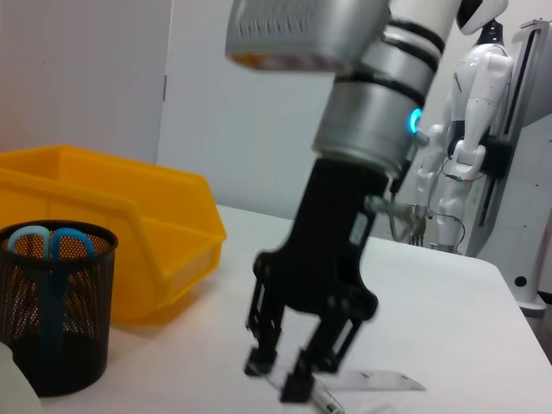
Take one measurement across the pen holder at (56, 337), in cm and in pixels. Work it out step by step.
True size ≈ 13.0 cm
Opposite edges: (59, 220), (59, 395)
Size in pixels = 395 - 220 = 175 px
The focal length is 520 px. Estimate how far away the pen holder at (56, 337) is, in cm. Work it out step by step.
Distance from the camera = focal length · true size / size in pixels = 520 · 13.0 / 175 = 38.6 cm
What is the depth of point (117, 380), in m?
0.40
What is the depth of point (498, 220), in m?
2.07
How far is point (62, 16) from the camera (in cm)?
61.6
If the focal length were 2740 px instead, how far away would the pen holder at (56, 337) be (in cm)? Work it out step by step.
Distance from the camera = focal length · true size / size in pixels = 2740 · 13.0 / 175 = 203.5 cm
